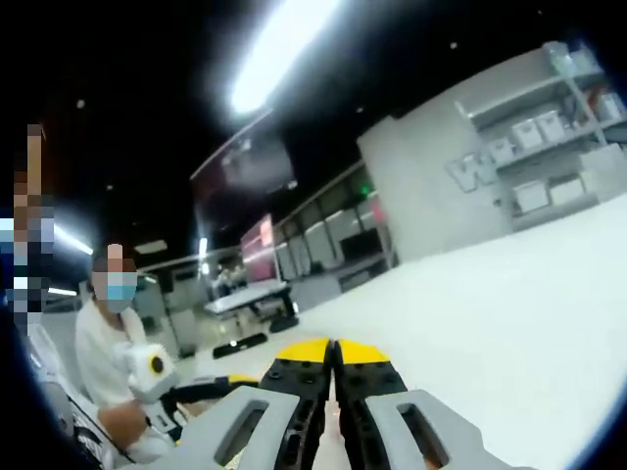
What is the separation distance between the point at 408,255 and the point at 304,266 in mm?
3160

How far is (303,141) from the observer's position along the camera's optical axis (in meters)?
3.08

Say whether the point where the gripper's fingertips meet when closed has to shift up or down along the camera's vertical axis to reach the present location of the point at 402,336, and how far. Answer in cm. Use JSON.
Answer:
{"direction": "down", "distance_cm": 11.5}

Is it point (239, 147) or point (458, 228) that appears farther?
point (458, 228)

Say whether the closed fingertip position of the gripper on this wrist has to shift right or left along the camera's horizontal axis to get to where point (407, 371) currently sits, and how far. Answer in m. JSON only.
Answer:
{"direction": "right", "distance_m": 0.094}

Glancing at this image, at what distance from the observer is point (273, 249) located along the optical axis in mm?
679

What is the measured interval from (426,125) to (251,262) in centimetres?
289.1

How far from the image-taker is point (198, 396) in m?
0.18

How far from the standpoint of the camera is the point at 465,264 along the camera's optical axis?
627mm

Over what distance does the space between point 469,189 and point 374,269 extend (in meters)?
1.68

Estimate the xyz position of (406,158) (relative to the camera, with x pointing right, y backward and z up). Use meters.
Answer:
(1.098, -2.585, 1.183)

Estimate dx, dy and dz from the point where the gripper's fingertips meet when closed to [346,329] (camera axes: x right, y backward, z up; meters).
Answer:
(0.034, -0.338, -0.152)

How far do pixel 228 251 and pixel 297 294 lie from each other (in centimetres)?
241.3

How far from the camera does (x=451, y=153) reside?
2212 mm

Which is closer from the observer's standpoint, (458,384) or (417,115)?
(458,384)

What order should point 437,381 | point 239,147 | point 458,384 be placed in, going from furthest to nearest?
point 239,147, point 437,381, point 458,384

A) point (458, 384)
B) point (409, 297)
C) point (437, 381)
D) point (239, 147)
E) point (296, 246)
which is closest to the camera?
point (458, 384)

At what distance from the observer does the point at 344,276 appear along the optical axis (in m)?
2.43

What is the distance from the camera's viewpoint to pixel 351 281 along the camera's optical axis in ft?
8.08

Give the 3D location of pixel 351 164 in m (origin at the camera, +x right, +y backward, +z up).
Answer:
(0.475, -3.915, 1.570)

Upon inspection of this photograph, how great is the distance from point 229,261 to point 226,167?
399.3cm

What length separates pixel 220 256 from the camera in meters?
4.25

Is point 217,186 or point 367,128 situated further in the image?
point 367,128

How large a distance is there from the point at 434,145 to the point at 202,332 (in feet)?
16.34

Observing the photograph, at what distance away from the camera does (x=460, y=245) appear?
233.7 cm

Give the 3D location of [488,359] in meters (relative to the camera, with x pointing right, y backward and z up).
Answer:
(0.192, -0.161, -0.140)

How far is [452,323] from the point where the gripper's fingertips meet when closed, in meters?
0.28
